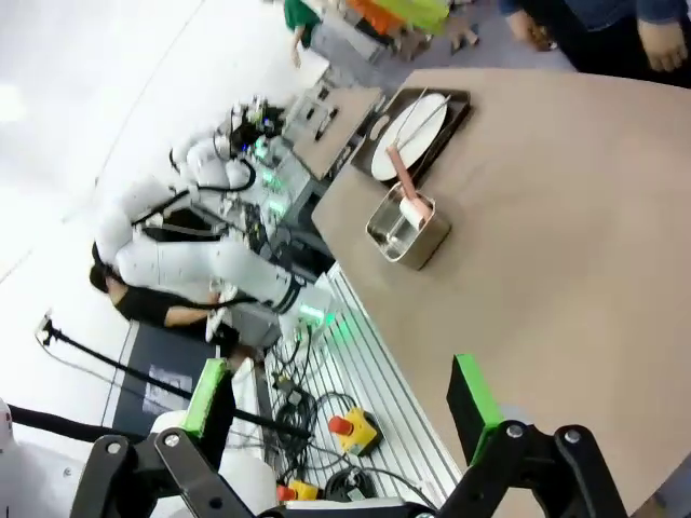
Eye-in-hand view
- depth of point (303, 355) (m): 1.19
- viewer distance to point (251, 15) (m): 3.55
- point (79, 179) depth (from camera) (m): 4.00
- point (312, 32) z distance from camera (m): 2.81
- point (66, 194) depth (m): 4.03
